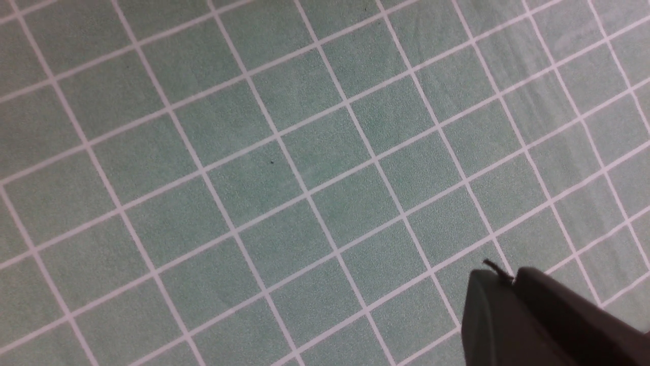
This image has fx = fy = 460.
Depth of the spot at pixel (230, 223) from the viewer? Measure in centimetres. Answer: Approx. 26.9 centimetres.
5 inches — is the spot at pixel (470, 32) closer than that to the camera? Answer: No.
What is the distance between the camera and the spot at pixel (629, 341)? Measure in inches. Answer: Approx. 3.5 inches.
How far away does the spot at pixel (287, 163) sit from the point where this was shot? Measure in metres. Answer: Approx. 0.278 metres.
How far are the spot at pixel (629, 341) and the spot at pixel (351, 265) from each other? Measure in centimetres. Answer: Approx. 20.0 centimetres.
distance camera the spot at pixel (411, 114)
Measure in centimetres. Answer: Approx. 29.6 centimetres.
